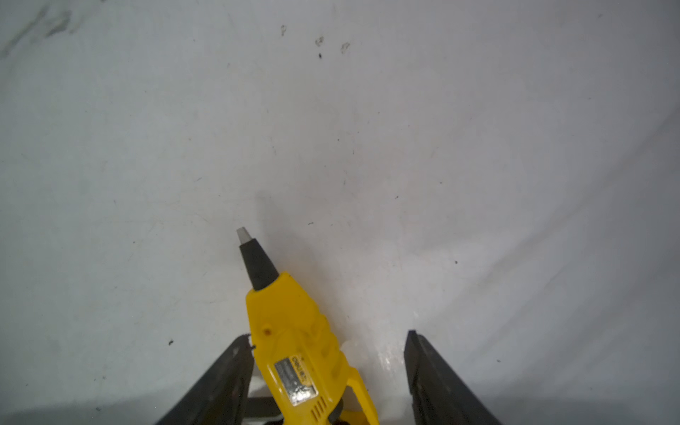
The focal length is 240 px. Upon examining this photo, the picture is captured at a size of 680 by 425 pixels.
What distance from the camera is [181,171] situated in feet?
0.389

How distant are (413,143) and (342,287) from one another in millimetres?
79

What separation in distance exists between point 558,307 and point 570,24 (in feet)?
0.451

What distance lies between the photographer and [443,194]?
124 millimetres

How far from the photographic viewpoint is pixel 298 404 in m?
0.100

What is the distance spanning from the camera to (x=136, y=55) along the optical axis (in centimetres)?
11.4

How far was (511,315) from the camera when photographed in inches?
5.14

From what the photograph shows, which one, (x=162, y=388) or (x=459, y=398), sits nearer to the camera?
(x=459, y=398)

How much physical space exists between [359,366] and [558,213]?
0.132m

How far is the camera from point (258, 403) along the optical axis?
0.396ft

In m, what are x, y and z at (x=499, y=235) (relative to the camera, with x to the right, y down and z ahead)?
(0.089, 0.011, 0.126)

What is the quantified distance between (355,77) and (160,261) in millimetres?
131

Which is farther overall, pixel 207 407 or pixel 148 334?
pixel 148 334

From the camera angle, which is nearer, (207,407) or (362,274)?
(207,407)

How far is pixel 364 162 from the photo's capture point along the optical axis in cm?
12.1

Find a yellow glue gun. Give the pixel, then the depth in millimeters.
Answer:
(294, 331), 101 millimeters

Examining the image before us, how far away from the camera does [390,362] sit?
131mm

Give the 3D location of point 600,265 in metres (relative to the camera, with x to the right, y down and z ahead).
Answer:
(0.147, 0.027, 0.129)
